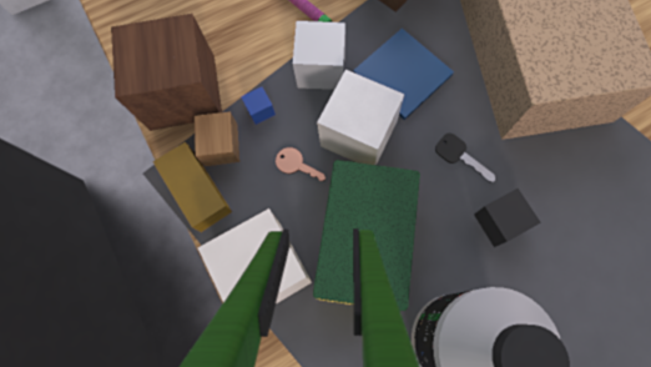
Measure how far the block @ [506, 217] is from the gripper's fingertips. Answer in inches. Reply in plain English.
The distance from the fingertips to the block @ [506, 217] is 8.9 in.
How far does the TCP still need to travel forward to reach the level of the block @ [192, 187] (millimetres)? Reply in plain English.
To be level with the block @ [192, 187], the gripper must still advance 191 mm.
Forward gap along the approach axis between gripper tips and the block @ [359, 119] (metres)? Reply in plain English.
The forward distance from the fingertips along the gripper's axis to the block @ [359, 119] is 0.199 m.
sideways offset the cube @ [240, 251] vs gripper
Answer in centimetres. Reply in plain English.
Measured left/right from the fingertips, the cube @ [240, 251] sits 6.5 cm to the left.
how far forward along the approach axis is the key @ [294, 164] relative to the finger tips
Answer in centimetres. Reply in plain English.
The gripper's remaining advance to be level with the key @ [294, 164] is 22.3 cm.
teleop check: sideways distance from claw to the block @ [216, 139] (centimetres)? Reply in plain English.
Measured left/right from the fingertips, the block @ [216, 139] sits 9.7 cm to the left.
